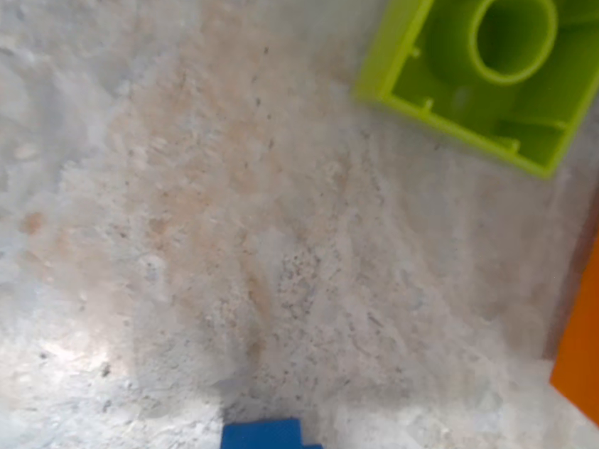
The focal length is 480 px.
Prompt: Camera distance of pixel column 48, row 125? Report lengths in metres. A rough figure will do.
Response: 0.09 m

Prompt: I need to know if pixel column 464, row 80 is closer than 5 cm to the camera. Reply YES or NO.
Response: NO

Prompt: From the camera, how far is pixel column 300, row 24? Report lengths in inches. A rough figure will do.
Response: 4 in

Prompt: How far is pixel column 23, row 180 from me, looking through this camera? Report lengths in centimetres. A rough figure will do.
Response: 9 cm

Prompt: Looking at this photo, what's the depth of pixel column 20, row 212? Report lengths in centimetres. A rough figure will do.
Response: 9 cm

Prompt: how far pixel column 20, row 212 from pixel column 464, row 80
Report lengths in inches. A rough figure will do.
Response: 3 in

